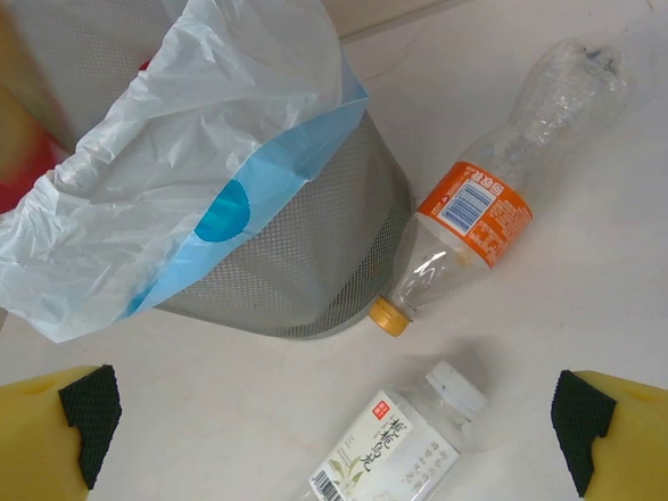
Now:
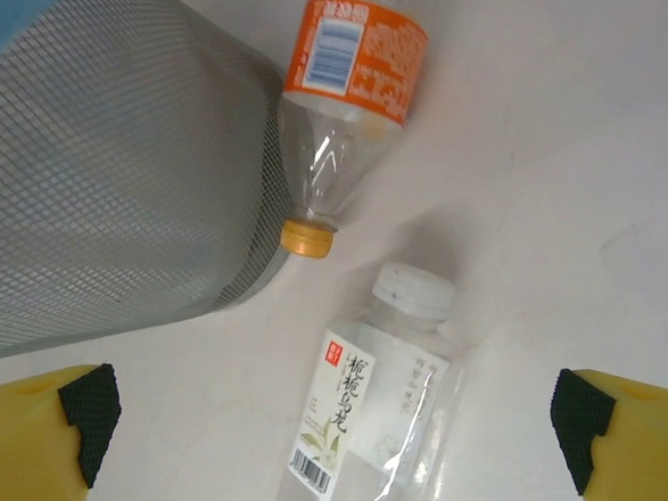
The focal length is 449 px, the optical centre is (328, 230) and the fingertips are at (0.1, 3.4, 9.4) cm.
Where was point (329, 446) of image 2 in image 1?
[351, 477]
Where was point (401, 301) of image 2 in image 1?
[447, 393]
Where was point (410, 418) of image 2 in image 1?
[411, 486]
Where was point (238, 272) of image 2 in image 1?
[317, 318]
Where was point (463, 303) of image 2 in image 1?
[484, 414]
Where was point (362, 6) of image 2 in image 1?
[500, 185]
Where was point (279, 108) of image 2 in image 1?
[408, 219]
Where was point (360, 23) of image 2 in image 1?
[494, 194]
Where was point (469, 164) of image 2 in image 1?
[527, 316]
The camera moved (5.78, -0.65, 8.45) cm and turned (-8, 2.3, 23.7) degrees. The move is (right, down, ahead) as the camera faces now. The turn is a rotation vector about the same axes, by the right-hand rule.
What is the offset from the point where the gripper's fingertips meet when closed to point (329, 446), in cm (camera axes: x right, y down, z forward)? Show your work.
In image 1: (351, 477)
Lens distortion: small
Corrected for the turn = (351, 477) rotated by (8, -2.3, -23.7) degrees = (411, 377)
Disparity in x = 411 - 329 = 82 px
Pixels from centre = 411 - 328 = 83 px
Depth = (focal length * move right - pixels from centre * move ahead) / disparity = (449 * 5.78 - 83 * 8.45) / 82 = (2595.22 - 701.35) / 82 = 1893.87 / 82 = 23.1 cm
Right of the camera = (x - centre x) * depth / focal length = (329 - 328) * 23.1 / 449 = 0.1 cm
Down from the camera = (y - centre y) * depth / focal length = (446 - 230) * 23.1 / 449 = 11.1 cm
From the fingertips = (right, down, depth) - fingertips = (0.1, 11.1, 23.1) - (0.1, 3.4, 9.4) = (0.0, 7.7, 13.7) cm
Is that point where the fingertips would close? no
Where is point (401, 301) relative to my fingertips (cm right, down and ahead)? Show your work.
In image 1: (447, 393)
Lens distortion: small
Corrected for the turn = (447, 393) rotated by (8, -2.3, -23.7) degrees = (465, 271)
Disparity in x = 465 - 401 = 64 px
Pixels from centre = 465 - 328 = 137 px
Depth = (focal length * move right - pixels from centre * move ahead) / disparity = (449 * 5.78 - 137 * 8.45) / 64 = (2595.22 - 1157.65) / 64 = 1437.57 / 64 = 22.5 cm
Right of the camera = (x - centre x) * depth / focal length = (401 - 328) * 22.5 / 449 = 3.7 cm
Down from the camera = (y - centre y) * depth / focal length = (301 - 230) * 22.5 / 449 = 3.6 cm
From the fingertips = (right, down, depth) - fingertips = (3.7, 3.6, 22.5) - (0.1, 3.4, 9.4) = (3.6, 0.2, 13.1) cm
Is that point where the fingertips would close? no
